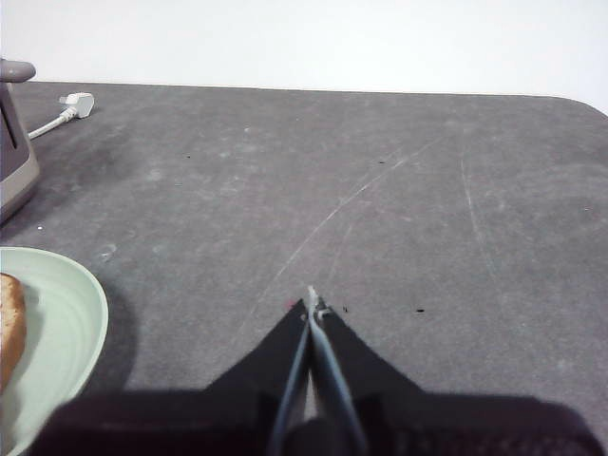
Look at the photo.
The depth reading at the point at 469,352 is 0.27 meters.
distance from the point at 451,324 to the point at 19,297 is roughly 0.28 meters
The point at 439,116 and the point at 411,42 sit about 0.14 meters from each other.
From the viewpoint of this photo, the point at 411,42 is 0.70 meters away.
